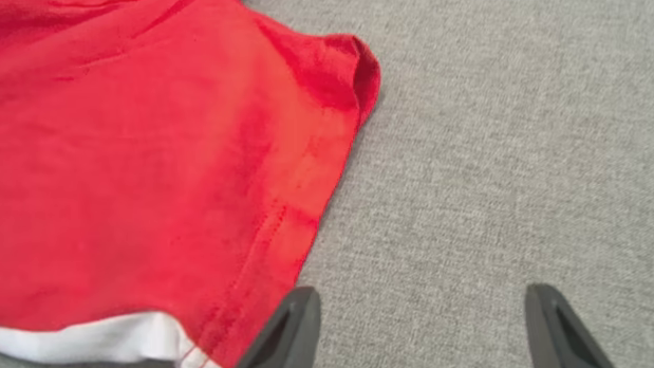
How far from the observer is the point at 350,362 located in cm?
14.5

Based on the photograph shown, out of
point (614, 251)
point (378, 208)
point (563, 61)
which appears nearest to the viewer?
point (614, 251)

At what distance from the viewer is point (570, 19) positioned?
0.722 ft

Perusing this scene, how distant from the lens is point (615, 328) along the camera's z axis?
0.439 feet

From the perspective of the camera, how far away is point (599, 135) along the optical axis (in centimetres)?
17.6

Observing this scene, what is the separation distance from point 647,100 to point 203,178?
0.16m

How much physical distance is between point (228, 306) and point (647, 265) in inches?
4.97

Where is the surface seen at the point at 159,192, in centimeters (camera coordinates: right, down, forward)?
(-5.5, 0.4, 18.3)

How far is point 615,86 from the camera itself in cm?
19.0

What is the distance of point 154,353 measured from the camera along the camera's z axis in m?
0.15

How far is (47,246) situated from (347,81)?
0.378ft

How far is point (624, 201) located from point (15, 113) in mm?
233

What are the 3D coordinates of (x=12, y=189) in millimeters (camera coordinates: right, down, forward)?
(-112, 3, 204)

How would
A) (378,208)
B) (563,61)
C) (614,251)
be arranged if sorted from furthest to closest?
(563,61)
(378,208)
(614,251)

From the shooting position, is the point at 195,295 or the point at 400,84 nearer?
the point at 195,295

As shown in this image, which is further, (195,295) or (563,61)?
(563,61)

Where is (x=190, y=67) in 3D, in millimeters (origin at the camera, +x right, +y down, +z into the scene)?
(-51, -44, 218)

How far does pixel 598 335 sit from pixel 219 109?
14.6cm

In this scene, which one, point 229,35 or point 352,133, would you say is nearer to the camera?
point 352,133

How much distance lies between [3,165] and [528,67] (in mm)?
204

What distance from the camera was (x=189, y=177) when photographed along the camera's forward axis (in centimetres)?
18.1

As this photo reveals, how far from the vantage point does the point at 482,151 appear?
0.18 m

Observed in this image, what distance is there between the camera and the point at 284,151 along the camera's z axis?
0.19m
